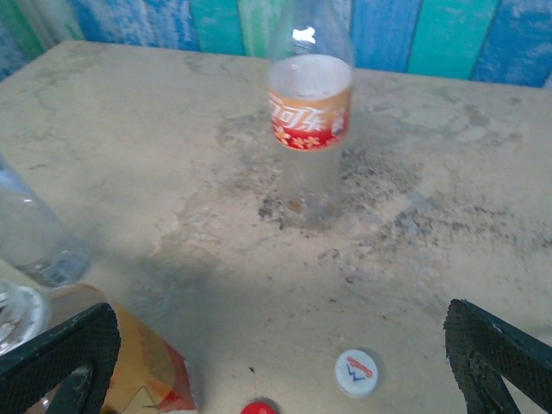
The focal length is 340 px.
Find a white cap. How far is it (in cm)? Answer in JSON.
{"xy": [355, 366], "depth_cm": 25.4}
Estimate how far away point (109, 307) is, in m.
0.09
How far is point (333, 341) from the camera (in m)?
0.28
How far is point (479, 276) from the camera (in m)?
0.30
